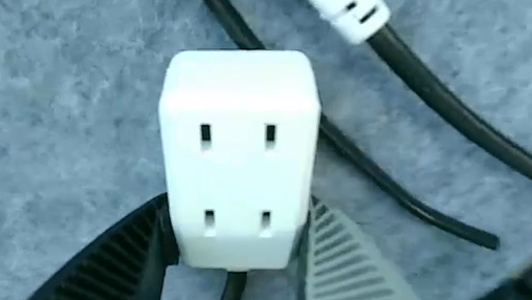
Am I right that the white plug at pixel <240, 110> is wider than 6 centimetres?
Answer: no
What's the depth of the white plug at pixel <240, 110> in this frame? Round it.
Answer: 0.09 metres
